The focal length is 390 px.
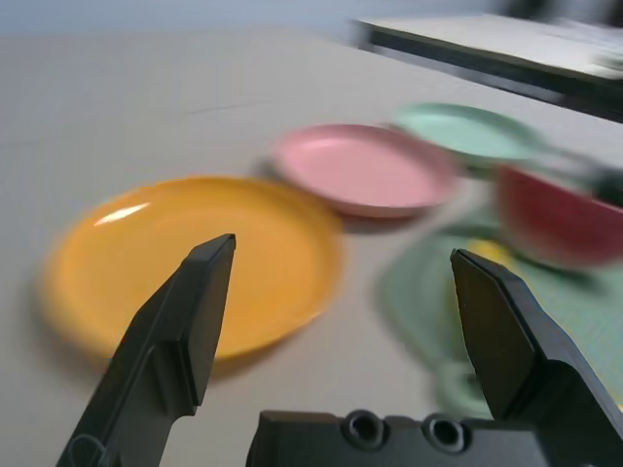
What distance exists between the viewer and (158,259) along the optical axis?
0.948 feet

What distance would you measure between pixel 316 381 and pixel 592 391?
167 mm

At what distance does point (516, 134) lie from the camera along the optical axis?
0.481 metres

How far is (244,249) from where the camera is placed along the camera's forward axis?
0.304 m

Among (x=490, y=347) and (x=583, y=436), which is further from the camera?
(x=490, y=347)

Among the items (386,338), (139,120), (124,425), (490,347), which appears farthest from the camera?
(139,120)

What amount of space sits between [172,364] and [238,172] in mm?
333

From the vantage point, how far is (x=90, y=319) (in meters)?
0.229

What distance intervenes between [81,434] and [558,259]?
32.9 cm

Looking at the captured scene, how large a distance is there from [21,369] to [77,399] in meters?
0.043

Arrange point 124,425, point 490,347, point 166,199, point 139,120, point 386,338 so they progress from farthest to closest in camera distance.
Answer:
point 139,120 → point 166,199 → point 386,338 → point 490,347 → point 124,425

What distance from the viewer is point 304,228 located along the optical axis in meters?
0.320

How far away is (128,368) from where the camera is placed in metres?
0.071

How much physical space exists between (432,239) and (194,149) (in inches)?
10.85

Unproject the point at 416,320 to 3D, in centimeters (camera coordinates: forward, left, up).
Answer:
(25.5, -6.9, -5.6)

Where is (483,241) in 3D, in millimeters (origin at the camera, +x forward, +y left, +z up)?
(320, -143, -5)

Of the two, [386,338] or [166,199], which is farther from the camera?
[166,199]

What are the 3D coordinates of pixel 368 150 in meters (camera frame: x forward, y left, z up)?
(0.437, -0.065, 0.098)

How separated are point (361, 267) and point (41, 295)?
8.88 inches

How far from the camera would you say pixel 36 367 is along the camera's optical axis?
0.718 ft

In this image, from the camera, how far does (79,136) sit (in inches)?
17.50

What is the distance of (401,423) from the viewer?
0.060m
